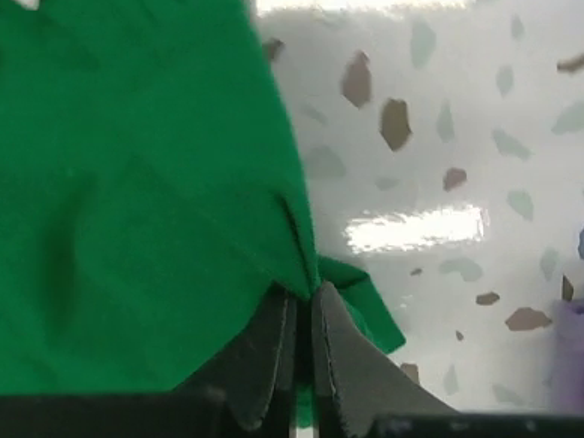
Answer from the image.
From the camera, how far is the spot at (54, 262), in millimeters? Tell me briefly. The spot at (54, 262) sits 239 millimeters from the camera.
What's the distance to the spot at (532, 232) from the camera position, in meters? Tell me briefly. The distance from the camera to the spot at (532, 232) is 0.252 meters.
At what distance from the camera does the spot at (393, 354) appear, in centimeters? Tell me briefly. Relative to the camera, the spot at (393, 354) sits at a depth of 26.7 centimeters.
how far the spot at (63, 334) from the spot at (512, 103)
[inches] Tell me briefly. From the spot at (63, 334) to the spot at (512, 103) it is 8.1 inches.
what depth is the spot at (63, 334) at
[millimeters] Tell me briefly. The distance from the camera to the spot at (63, 334) is 246 millimeters.
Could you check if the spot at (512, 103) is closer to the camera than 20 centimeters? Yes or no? no
